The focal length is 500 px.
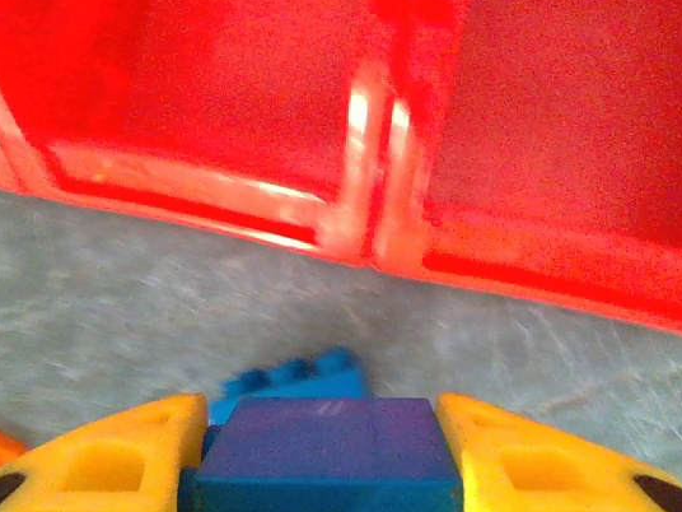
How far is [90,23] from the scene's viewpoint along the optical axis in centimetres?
16.5

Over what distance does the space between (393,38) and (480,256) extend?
0.215ft

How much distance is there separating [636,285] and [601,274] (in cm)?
1.0

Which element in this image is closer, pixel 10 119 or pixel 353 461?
pixel 353 461

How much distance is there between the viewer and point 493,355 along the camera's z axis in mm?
178

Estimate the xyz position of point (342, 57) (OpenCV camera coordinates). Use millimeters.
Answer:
(1, -75, 186)

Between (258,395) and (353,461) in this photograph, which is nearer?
(353,461)

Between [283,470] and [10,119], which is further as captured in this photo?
[10,119]

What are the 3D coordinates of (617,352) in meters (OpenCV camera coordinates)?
(0.095, 0.033, 0.174)

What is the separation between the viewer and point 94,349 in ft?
0.63

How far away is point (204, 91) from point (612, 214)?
0.16m

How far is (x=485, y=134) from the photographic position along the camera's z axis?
18.0 cm

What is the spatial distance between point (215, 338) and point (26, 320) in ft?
0.26

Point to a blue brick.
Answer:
[314, 499]

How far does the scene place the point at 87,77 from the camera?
0.17 metres

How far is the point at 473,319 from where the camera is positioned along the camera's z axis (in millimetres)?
179

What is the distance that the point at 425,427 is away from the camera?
84 millimetres

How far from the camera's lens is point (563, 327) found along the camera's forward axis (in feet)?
0.58
